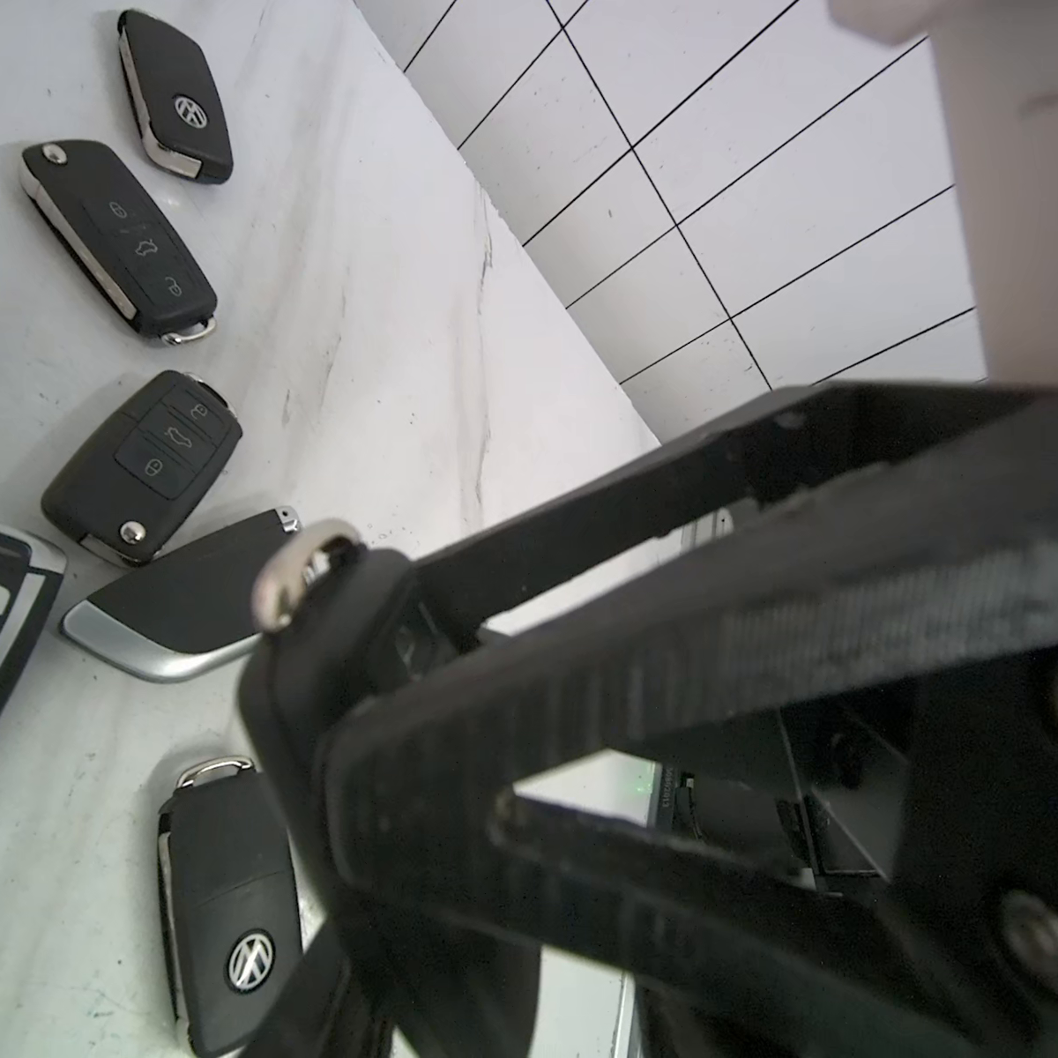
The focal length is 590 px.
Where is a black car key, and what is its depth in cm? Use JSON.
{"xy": [85, 192], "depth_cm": 19.6}
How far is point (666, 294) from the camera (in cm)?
48.0
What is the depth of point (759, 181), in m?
0.41
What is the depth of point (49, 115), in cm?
21.2
